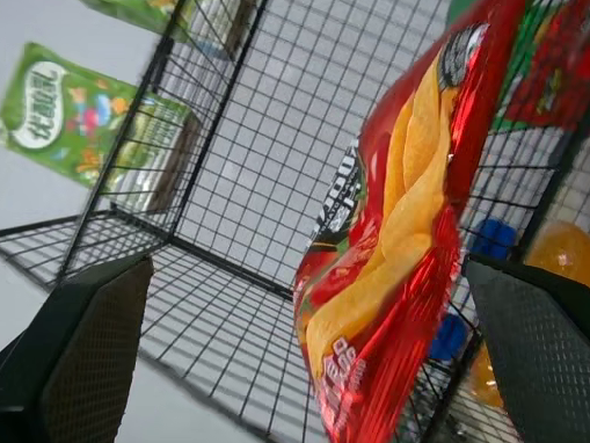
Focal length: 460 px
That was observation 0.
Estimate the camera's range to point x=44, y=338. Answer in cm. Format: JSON {"answer_cm": 6.5}
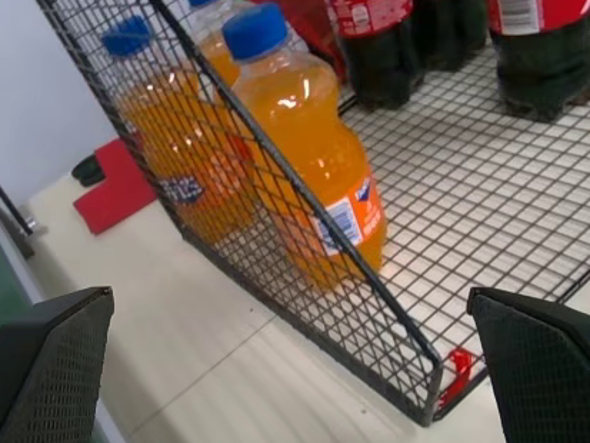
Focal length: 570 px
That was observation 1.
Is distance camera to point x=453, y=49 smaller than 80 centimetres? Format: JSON {"answer": true}
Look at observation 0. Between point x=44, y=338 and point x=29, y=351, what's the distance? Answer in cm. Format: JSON {"answer_cm": 0.3}
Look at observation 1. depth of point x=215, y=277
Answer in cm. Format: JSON {"answer_cm": 38.1}
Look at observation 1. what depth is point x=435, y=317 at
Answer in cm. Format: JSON {"answer_cm": 29.3}
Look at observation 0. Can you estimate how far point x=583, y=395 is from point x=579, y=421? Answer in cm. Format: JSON {"answer_cm": 0.5}
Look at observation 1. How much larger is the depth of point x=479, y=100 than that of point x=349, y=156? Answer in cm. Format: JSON {"answer_cm": 13.7}
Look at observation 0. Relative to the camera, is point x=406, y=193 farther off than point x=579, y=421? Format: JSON {"answer": true}
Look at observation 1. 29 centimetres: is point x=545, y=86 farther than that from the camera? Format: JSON {"answer": true}
